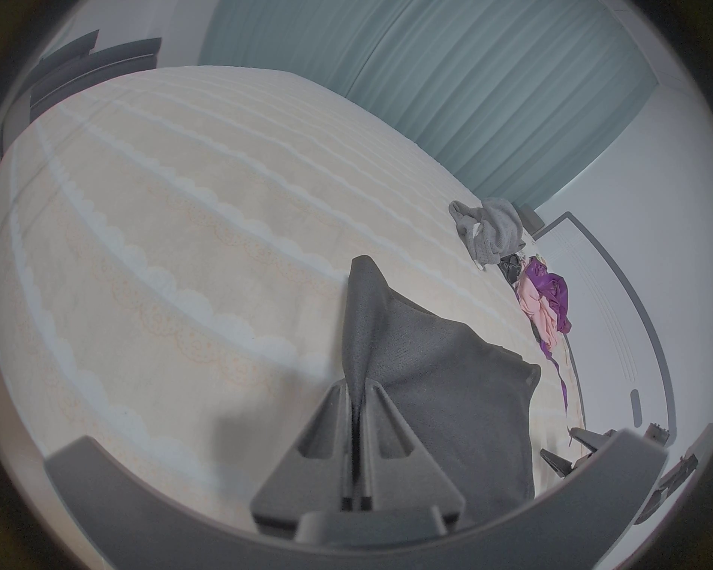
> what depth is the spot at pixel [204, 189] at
about 13.2 centimetres
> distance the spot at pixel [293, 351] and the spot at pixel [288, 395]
about 2.7 centimetres
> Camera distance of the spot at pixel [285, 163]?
about 20.5 centimetres
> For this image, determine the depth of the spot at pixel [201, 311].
about 9.5 centimetres
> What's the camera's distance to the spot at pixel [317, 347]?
about 12.3 centimetres
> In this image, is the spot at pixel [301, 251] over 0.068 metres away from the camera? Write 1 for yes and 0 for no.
1
